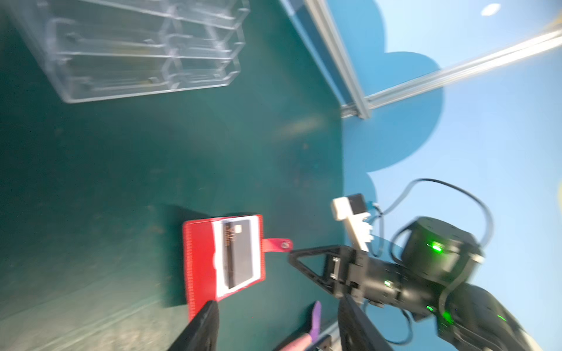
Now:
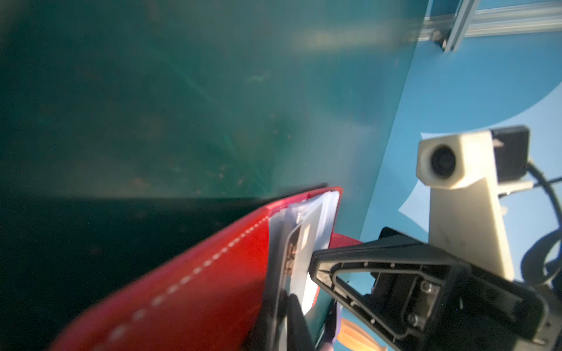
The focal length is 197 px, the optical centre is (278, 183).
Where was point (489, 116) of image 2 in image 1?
[406, 151]
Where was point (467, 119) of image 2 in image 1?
[393, 156]
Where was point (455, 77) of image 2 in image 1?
[375, 133]
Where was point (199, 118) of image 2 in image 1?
[189, 193]
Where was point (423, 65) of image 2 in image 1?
[353, 130]
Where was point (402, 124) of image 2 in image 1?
[352, 170]
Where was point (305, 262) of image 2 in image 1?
[242, 242]
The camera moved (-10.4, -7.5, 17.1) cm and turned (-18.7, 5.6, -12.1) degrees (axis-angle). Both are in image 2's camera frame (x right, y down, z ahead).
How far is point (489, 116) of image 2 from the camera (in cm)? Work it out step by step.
In image 1: (406, 151)
Lens distortion: small
Corrected for the turn = (406, 151) rotated by (18.7, -5.6, 12.1) degrees = (400, 111)
Shift in x = 400 − 489 = -89 px
Pixels from centre = 400 − 278 = 122 px
Depth = (focal length × move right − pixels from centre × move ahead) ÷ shift = (197 × (-10.4) − 122 × 17.1) ÷ (-89) = (-2048.8 − 2086.2) ÷ (-89) = -4135 ÷ (-89) = 46.5 cm
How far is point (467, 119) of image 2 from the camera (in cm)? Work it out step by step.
In image 1: (393, 156)
Lens distortion: small
Corrected for the turn = (393, 156) rotated by (18.7, -5.6, 12.1) degrees = (386, 114)
Shift in x = 386 − 467 = -81 px
Pixels from centre = 386 − 278 = 108 px
Depth = (focal length × move right − pixels from centre × move ahead) ÷ shift = (197 × (-10.4) − 108 × 17.1) ÷ (-81) = (-2048.8 − 1846.8) ÷ (-81) = -3895.6 ÷ (-81) = 48.1 cm
